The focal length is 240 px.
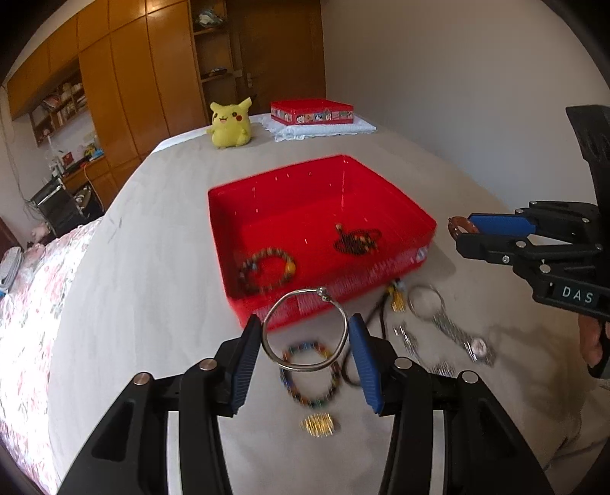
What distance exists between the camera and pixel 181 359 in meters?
0.22

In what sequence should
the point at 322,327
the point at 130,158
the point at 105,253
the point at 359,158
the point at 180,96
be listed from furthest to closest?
the point at 130,158, the point at 180,96, the point at 359,158, the point at 105,253, the point at 322,327

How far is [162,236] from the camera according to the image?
0.36 metres

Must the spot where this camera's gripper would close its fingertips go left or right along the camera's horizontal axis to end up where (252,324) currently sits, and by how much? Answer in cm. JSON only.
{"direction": "left", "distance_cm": 2.5}

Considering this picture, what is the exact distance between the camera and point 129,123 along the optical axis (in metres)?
1.38

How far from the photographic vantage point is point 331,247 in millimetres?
324

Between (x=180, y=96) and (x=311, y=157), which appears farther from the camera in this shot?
(x=180, y=96)

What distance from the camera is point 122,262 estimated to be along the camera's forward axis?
327mm

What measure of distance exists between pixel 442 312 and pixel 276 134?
682 mm

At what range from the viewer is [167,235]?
0.36 meters

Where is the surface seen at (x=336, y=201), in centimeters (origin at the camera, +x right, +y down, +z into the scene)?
(5.6, -10.0, 39.8)

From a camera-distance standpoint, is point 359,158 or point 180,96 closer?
point 359,158

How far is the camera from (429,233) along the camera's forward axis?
24.4 cm

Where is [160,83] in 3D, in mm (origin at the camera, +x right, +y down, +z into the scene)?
(-1214, -1483, 1255)

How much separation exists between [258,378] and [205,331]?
85 mm

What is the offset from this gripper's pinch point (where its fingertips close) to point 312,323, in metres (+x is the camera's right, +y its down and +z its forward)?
(0.008, 0.034, 0.115)

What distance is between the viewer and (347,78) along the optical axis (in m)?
1.70

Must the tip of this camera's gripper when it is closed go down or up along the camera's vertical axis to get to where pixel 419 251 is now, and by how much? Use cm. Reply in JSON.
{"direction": "up", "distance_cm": 4.4}

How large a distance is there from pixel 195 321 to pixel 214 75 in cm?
218.8

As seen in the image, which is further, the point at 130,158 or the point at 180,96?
the point at 130,158

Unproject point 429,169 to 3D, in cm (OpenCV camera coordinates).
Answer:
(31.2, -22.4, 49.4)

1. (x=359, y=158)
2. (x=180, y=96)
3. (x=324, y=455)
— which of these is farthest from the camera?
(x=180, y=96)

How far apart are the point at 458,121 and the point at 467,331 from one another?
119.8 centimetres

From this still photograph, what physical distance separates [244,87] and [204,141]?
191.1 cm

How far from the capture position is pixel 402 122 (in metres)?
1.31

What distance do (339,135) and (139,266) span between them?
662 mm

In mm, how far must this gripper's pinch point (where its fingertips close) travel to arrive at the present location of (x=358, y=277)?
118
